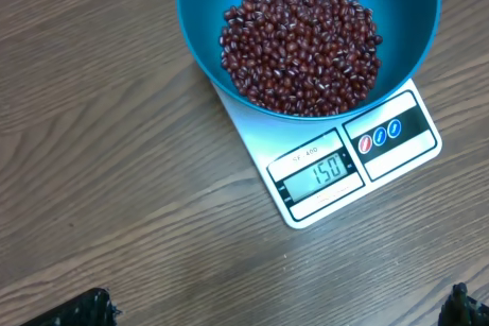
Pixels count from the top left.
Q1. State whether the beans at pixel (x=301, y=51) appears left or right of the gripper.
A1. right

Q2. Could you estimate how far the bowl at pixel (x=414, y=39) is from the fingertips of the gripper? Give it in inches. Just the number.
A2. 8.5

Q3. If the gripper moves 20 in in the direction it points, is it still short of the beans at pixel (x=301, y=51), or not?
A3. no

